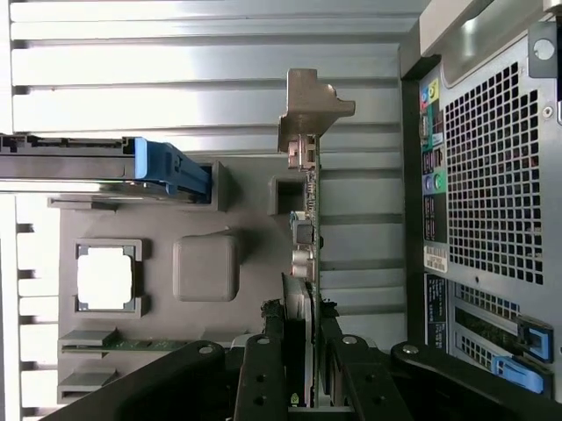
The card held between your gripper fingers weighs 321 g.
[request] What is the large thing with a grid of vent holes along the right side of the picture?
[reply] A computer case
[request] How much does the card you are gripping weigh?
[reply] The card weighs 321 g.
[request] So which is further, pixel [427, 46] or pixel [513, 50]?
[reply] Pixel [427, 46]
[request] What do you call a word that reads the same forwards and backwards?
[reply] A palindrome
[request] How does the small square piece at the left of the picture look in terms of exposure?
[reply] Overexposed, almost pure white
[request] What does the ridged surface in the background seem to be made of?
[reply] It seems to be made of metal.
